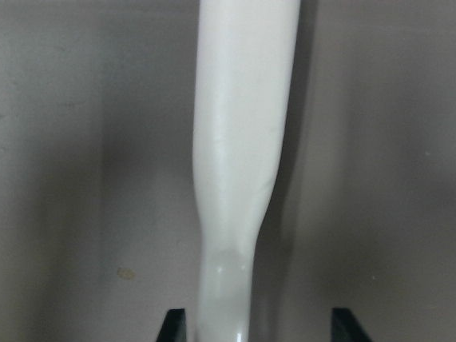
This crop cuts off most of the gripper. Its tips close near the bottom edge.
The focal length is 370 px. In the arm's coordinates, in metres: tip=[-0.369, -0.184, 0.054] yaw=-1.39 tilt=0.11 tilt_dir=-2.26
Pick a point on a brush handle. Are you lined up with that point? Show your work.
Brush handle: at (247, 36)
Going straight down, the gripper lands at: (256, 301)
Offset right in the picture ~ -0.005 m
Offset up in the picture ~ 0.119 m
Picture right, in the arm's axes = (cos(yaw), sin(yaw)) = (cos(-1.39), sin(-1.39)) = (0.180, -0.984)
Picture up, in the arm's axes = (-sin(yaw), cos(yaw)) = (0.984, 0.180)
Move = offset right * picture right + offset up * picture up = -0.005 * (0.180, -0.984) + 0.119 * (0.984, 0.180) = (0.116, 0.026) m
Target = tip + move = (-0.369, -0.184) + (0.116, 0.026) = (-0.253, -0.158) m
Distance to move = sqrt(0.116**2 + 0.026**2) = 0.119 m
Lined up (within 0.02 m)? 0.119 >= 0.02, so no
